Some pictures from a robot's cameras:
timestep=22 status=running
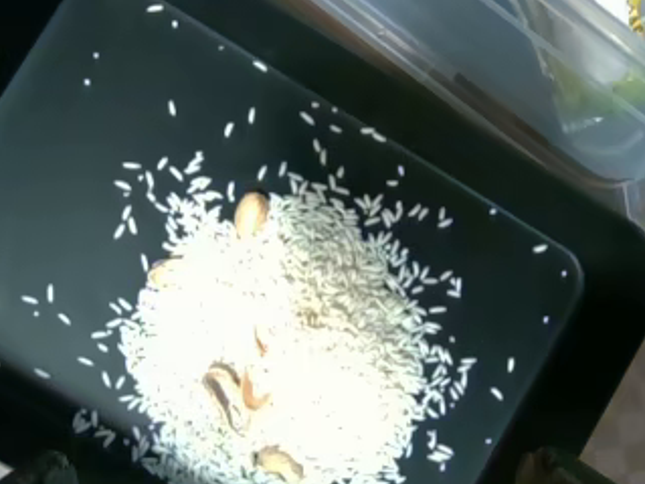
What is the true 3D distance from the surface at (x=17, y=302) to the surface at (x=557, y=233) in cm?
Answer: ~22.1 cm
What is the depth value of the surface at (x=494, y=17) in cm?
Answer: ~22.4 cm
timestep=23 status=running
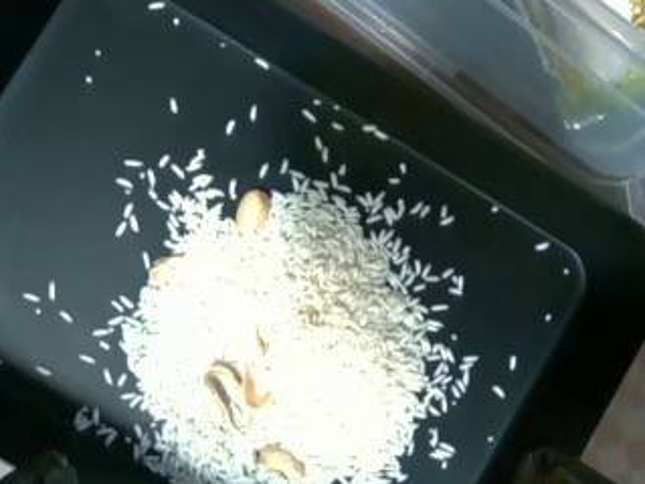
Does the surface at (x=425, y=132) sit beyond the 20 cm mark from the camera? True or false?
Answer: true
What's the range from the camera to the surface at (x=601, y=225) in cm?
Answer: ~26.0 cm
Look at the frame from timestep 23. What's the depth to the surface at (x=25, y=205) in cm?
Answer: ~25.7 cm
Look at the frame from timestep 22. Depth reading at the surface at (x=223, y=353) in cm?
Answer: ~26.1 cm
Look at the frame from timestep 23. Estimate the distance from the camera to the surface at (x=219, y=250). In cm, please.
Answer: ~26.4 cm
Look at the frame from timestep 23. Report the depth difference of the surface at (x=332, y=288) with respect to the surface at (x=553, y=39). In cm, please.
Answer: ~5.7 cm
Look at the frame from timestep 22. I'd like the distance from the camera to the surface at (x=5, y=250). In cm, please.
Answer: ~25.5 cm
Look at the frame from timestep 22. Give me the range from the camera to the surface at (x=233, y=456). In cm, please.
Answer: ~26.0 cm
